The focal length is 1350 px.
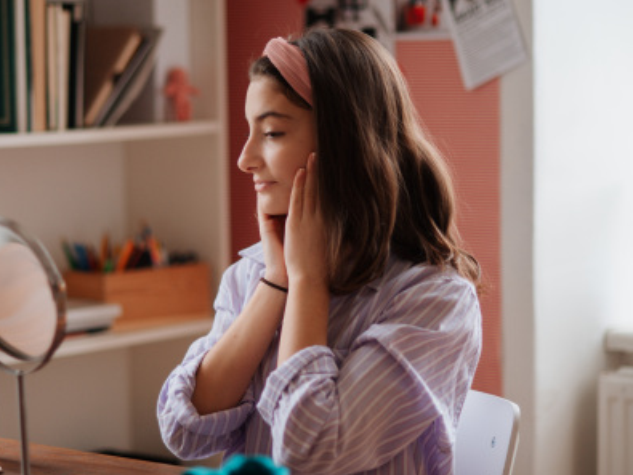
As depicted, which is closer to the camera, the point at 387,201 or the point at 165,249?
the point at 387,201

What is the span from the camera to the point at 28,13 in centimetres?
276

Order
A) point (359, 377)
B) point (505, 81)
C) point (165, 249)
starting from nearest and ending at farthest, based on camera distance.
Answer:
point (359, 377)
point (505, 81)
point (165, 249)

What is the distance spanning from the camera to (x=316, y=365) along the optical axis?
1690 millimetres

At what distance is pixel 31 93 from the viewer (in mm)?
2791

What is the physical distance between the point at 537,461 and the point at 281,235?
1113mm

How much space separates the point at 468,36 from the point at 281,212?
1.07m

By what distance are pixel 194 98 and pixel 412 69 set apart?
56cm

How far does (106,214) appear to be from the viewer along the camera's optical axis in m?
3.27

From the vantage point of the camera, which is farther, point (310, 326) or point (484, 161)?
point (484, 161)

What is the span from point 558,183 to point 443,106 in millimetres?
290

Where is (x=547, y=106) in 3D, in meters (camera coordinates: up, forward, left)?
(0.26, 2.74, -0.47)

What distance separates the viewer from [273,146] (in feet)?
5.96

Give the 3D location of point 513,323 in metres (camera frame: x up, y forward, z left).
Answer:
(-0.17, 2.78, -0.40)

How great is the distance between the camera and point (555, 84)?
9.07 feet

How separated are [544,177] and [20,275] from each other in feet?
4.99

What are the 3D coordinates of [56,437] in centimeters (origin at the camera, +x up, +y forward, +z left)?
(-47, 320, 62)

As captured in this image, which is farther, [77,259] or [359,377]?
[77,259]

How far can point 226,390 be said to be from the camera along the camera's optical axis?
5.95 feet

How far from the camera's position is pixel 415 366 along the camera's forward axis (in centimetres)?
170

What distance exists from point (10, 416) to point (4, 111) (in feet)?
2.34

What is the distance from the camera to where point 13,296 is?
1464 millimetres

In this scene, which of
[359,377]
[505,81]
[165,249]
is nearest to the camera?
[359,377]
